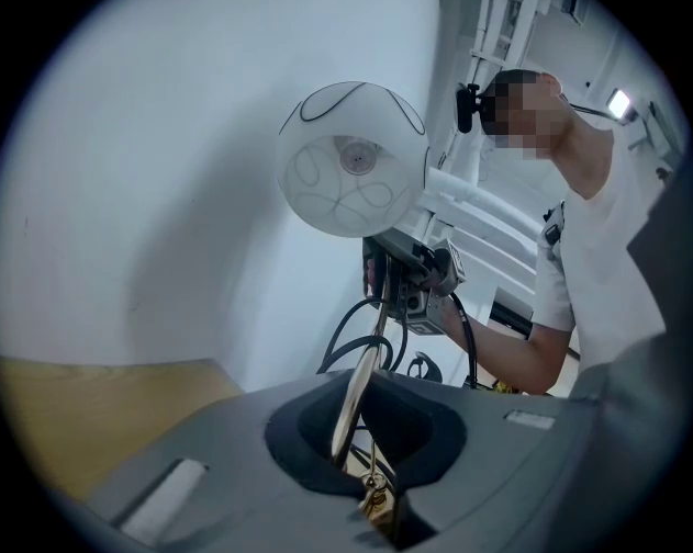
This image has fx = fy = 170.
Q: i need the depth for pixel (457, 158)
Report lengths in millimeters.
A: Depth: 1246 mm.
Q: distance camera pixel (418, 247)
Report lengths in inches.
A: I'd estimate 8 in.
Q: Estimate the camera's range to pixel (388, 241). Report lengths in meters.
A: Approximately 0.19 m.
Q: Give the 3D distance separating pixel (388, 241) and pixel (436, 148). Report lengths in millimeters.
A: roughly 1986 mm
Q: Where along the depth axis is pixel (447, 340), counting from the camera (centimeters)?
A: It's 115 cm away.
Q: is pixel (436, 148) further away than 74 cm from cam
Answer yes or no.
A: Yes
